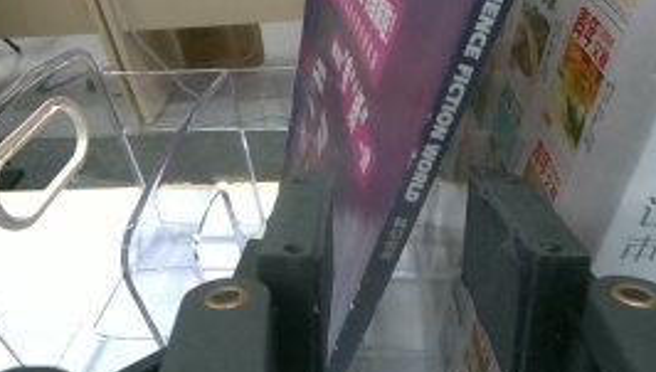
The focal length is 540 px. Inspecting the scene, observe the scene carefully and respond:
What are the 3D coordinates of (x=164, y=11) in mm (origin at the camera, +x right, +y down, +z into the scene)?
(-455, -489, 1503)

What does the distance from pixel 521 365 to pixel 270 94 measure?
250 millimetres

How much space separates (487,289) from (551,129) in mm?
62

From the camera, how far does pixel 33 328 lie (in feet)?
1.113

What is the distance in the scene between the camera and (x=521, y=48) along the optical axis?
6.04 inches

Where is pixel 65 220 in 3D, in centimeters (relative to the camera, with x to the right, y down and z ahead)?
(-20.1, 2.6, 42.0)

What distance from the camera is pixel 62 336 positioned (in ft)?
1.090

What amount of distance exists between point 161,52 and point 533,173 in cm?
175.4

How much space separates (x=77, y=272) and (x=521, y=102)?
12.91 inches

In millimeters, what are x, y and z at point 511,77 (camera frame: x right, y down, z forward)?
(57, -34, 163)

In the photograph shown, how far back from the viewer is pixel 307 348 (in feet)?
0.248

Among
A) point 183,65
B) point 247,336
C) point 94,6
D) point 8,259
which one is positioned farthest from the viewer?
point 183,65

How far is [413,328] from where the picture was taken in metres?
0.305

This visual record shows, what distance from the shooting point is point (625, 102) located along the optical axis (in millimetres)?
98

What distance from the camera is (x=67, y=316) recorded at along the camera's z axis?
0.345 m

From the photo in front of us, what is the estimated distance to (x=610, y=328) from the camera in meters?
0.061

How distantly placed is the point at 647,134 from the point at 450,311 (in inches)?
6.27

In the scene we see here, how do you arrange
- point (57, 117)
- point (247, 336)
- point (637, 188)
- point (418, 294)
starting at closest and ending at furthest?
point (247, 336)
point (637, 188)
point (57, 117)
point (418, 294)

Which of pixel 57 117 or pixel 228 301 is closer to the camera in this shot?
pixel 228 301

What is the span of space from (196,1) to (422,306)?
4.491ft

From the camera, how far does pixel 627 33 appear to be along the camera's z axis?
3.86 inches

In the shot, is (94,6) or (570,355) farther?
(94,6)

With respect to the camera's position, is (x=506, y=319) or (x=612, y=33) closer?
(x=506, y=319)
